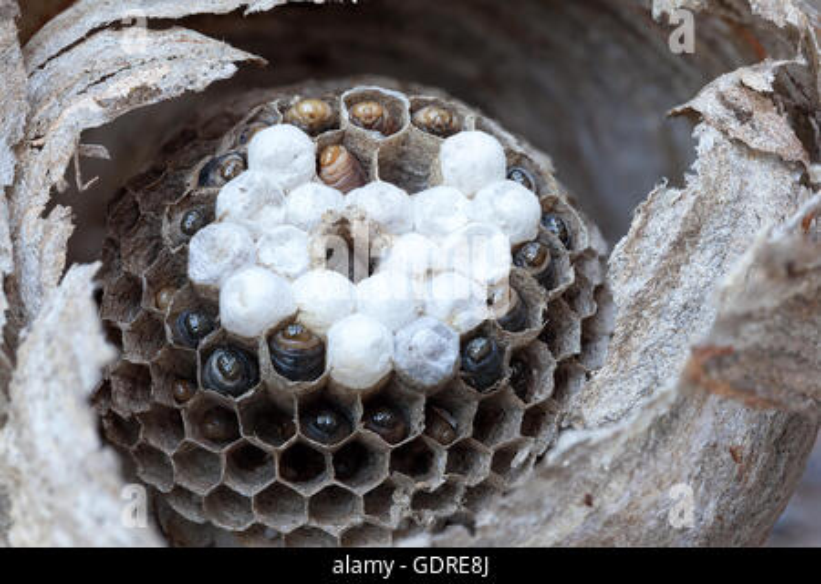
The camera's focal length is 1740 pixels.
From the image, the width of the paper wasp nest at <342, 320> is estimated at 0.04 metres.
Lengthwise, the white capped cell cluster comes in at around 0.03 metres.
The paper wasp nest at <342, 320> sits 0.14 metres from the camera.
